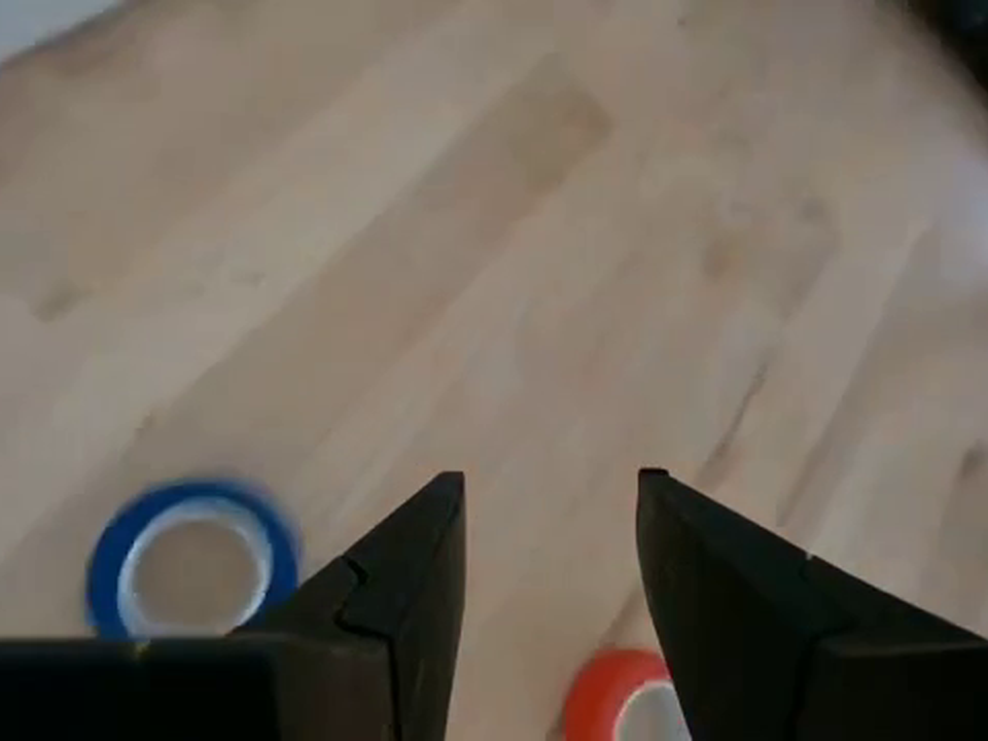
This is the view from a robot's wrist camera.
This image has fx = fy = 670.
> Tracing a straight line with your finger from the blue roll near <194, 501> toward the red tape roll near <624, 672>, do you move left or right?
right
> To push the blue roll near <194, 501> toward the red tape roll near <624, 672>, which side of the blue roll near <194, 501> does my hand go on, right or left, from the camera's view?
left
